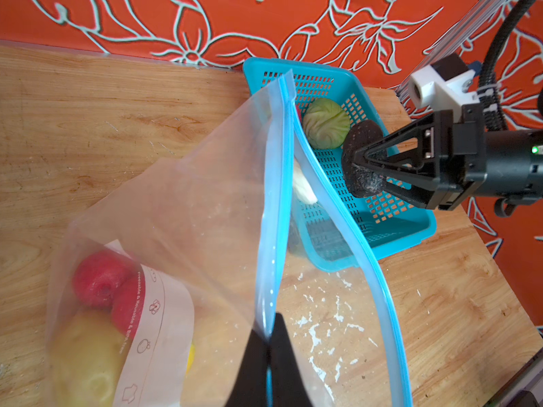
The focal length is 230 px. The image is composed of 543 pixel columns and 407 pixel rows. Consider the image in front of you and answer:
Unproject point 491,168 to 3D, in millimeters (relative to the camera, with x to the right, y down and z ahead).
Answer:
(187, -28, 198)

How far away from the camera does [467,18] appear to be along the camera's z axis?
60.8 centimetres

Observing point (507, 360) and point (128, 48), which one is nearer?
point (128, 48)

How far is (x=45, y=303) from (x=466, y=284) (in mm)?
730

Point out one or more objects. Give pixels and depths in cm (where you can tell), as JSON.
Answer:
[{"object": "clear zip-top bag", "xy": [204, 218]}, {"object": "cabbage", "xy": [325, 123], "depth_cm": 43.6}, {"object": "yellow potato", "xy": [87, 355]}]

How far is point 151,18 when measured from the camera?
0.407 meters

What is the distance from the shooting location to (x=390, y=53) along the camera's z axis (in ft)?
2.129

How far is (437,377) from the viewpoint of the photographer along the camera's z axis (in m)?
0.398

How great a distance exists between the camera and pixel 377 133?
26.7 centimetres

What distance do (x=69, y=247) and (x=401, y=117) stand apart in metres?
0.827

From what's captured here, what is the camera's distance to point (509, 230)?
612 mm

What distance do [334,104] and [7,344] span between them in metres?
0.560

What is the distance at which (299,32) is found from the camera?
1.693 ft

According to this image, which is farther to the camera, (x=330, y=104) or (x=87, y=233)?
(x=330, y=104)

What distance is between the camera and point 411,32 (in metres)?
0.607

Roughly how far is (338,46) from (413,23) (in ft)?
0.687

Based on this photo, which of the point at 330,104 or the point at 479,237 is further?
the point at 479,237

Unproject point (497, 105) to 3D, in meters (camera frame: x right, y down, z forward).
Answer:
(0.221, -0.090, 0.224)
